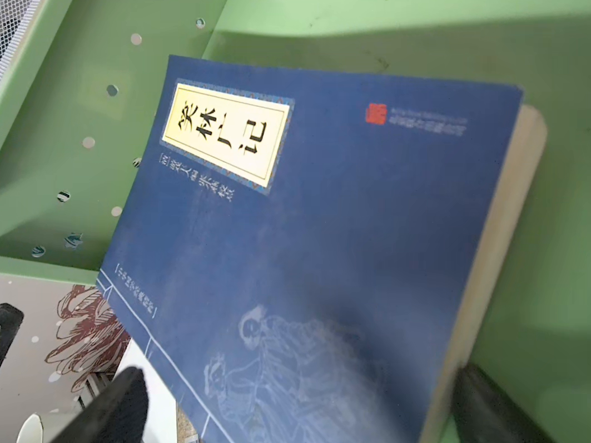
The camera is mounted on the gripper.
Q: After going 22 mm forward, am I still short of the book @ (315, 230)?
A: yep
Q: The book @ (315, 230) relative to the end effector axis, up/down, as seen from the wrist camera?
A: up: 18 mm
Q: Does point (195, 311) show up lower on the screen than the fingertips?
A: nope
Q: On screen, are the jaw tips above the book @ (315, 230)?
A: nope
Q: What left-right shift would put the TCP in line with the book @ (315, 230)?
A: right: 6 mm
